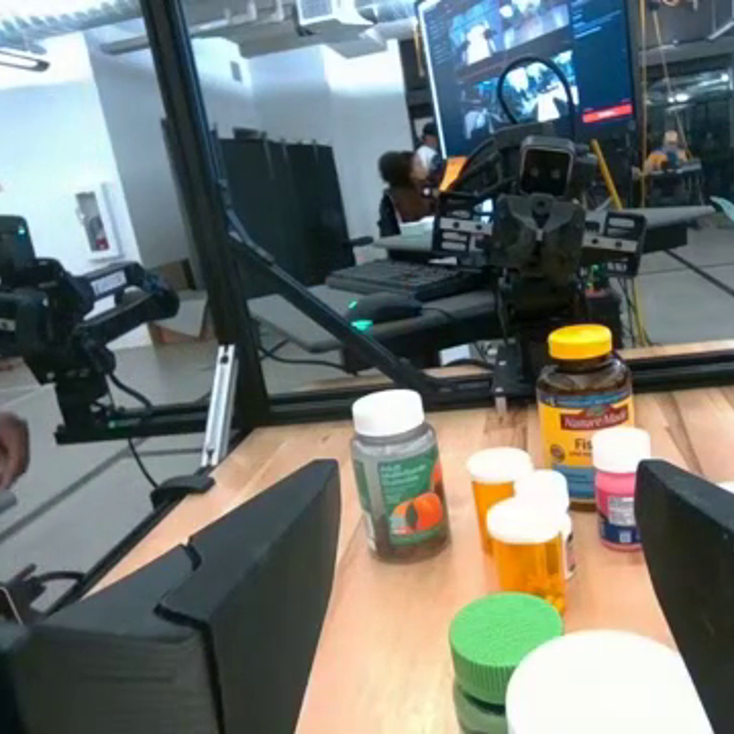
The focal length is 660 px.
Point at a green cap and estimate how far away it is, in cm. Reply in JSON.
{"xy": [504, 622], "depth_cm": 25.8}
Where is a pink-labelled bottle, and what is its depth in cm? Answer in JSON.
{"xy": [622, 445], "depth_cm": 43.9}
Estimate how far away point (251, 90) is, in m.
4.446
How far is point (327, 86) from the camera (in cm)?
454.3
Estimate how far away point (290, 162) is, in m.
4.719
